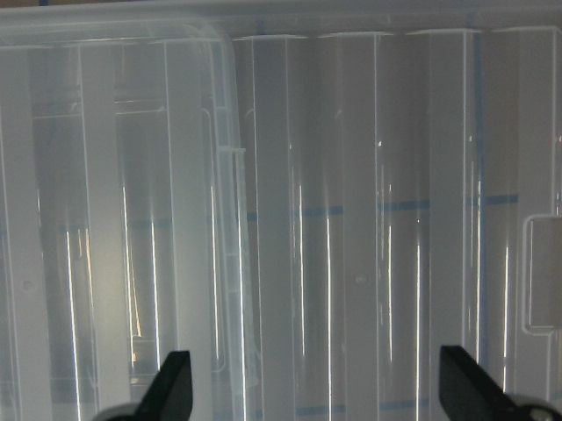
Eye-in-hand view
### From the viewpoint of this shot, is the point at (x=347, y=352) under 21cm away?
No.

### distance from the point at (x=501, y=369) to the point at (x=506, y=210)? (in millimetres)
Approx. 194mm.

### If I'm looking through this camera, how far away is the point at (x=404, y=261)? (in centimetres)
Approx. 48.2cm.

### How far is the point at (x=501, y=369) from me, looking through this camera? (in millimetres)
Approx. 492mm.

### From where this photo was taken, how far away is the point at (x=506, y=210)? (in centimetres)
Approx. 47.9cm.

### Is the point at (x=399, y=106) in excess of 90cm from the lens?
No.

